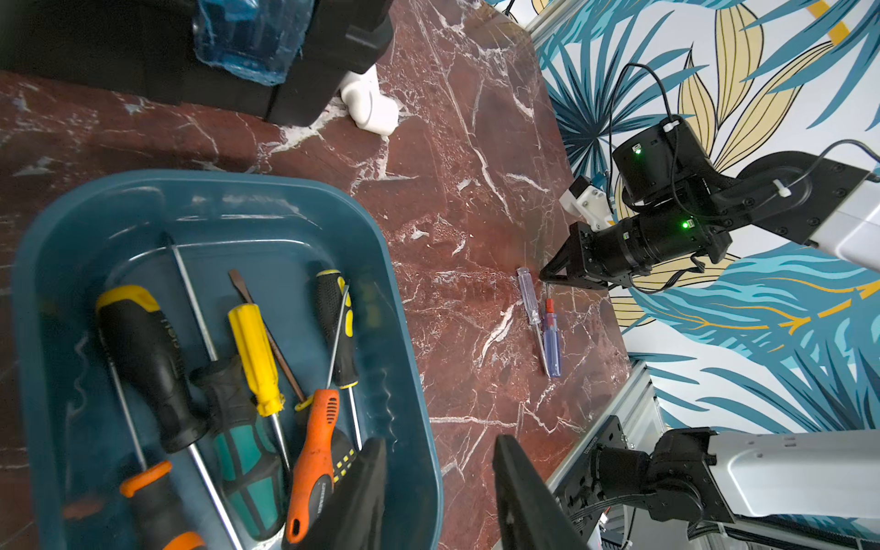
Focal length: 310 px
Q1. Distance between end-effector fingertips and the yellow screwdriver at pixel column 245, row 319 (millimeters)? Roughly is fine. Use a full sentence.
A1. The yellow screwdriver at pixel column 245, row 319 sits 159 millimetres from the gripper's fingertips.

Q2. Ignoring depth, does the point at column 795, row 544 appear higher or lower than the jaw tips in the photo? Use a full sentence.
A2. The point at column 795, row 544 is lower in the photo.

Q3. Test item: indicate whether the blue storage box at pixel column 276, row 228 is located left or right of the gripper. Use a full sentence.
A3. Measured against the claw, the blue storage box at pixel column 276, row 228 lies left.

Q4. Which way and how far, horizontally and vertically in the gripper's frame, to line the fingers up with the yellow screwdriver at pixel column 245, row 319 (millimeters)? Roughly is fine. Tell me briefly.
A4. You'd move 122 millimetres left and 24 millimetres down.

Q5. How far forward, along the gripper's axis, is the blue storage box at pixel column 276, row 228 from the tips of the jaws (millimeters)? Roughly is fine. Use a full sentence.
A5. The along-axis distance from the fingertips to the blue storage box at pixel column 276, row 228 works out to 150 millimetres.

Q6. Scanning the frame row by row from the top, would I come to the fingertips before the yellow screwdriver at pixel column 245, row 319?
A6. No.

